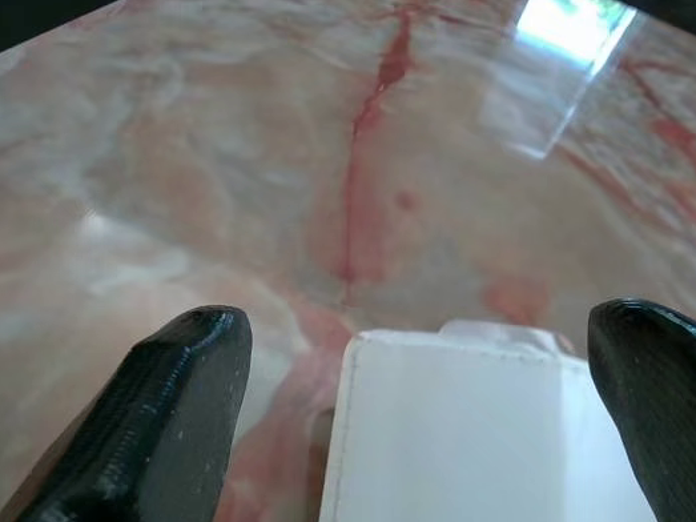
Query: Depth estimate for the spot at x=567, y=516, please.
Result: About 13.6 cm from the camera.
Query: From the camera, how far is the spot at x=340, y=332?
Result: The camera is 16.9 cm from the spot at x=340, y=332.
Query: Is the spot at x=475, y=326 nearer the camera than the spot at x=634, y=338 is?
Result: No.
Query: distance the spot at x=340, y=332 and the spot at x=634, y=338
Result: About 9.9 cm.
